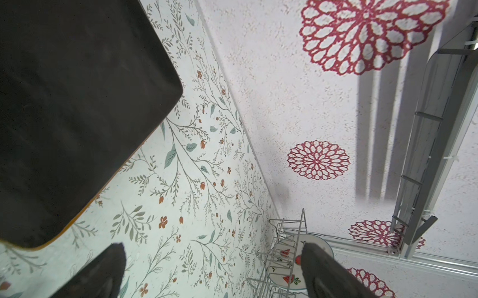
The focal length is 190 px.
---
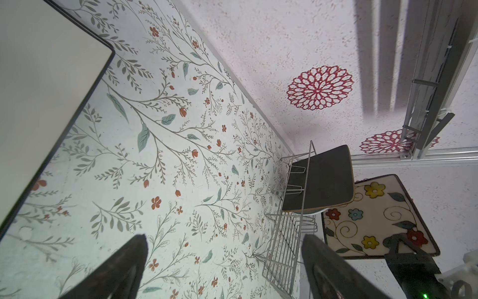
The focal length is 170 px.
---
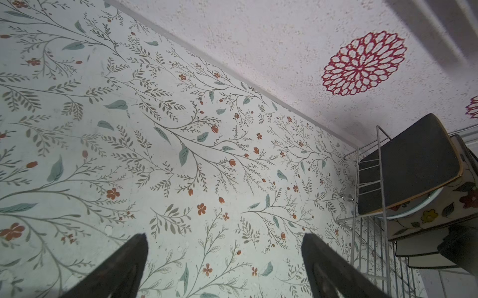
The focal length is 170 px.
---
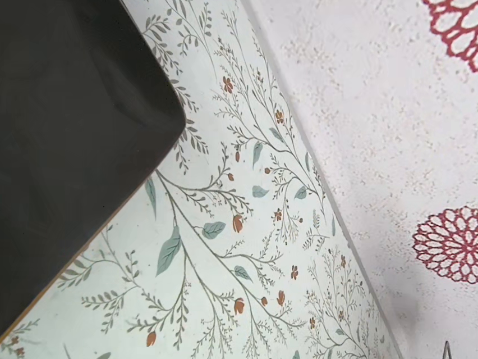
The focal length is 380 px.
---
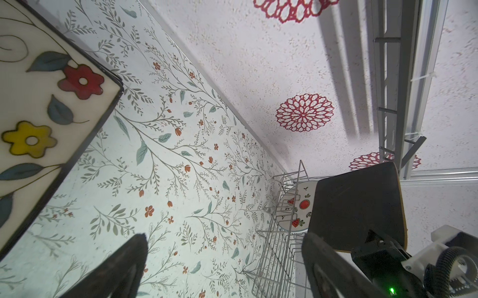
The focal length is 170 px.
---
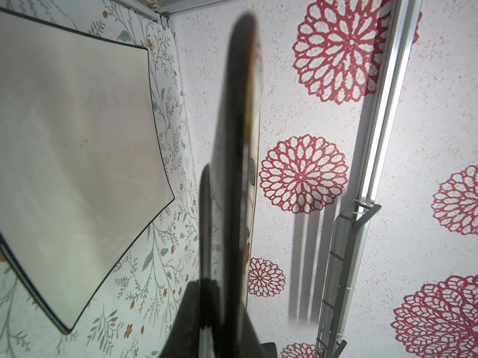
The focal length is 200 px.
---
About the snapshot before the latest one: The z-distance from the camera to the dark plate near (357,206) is 378 millimeters.
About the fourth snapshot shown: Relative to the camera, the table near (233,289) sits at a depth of 353 millimeters.
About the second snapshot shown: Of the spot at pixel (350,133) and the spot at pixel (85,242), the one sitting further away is the spot at pixel (350,133).
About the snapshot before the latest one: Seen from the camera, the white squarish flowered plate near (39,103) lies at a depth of 173 millimeters.
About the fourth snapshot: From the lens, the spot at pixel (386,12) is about 409 millimeters away.
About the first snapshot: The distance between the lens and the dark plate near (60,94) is 126 millimeters.
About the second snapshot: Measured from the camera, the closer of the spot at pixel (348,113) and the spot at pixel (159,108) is the spot at pixel (159,108).
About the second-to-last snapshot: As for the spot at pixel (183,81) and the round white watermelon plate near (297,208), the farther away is the round white watermelon plate near (297,208).
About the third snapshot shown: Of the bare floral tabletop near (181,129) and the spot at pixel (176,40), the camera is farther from the spot at pixel (176,40).
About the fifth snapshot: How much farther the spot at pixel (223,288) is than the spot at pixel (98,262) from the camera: 159 millimeters.
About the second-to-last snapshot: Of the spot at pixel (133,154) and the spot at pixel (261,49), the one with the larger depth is the spot at pixel (261,49).
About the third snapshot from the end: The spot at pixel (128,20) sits 239 millimeters from the camera.
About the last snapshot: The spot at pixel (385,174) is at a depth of 514 millimeters.
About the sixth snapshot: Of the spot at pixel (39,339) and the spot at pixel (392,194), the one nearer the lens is the spot at pixel (39,339).
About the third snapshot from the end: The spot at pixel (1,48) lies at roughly 189 millimeters from the camera.
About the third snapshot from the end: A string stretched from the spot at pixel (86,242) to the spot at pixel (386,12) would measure 376 millimeters.
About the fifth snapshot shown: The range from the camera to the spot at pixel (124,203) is 251 millimeters.
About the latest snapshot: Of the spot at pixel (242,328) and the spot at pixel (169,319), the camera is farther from the spot at pixel (169,319).
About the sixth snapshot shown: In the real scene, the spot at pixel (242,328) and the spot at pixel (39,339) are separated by 218 millimeters, point to point.
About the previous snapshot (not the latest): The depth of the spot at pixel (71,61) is 197 millimeters.
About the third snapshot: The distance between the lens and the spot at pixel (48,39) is 263 millimeters.
